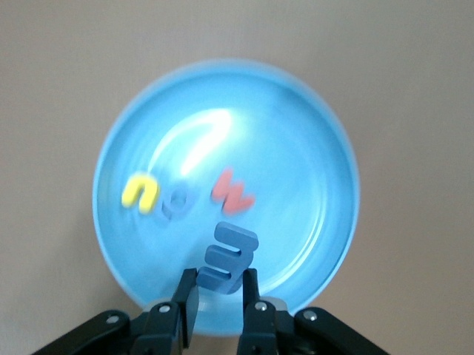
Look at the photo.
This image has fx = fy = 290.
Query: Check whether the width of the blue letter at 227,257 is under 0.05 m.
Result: Yes.
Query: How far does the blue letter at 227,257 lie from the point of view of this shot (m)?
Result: Approximately 0.146 m.
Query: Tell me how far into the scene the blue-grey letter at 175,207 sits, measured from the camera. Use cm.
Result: Approximately 21.7 cm.
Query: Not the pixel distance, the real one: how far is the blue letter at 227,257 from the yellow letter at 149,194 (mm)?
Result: Approximately 87 mm.
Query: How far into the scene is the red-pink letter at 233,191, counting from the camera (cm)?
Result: Approximately 22.3 cm.
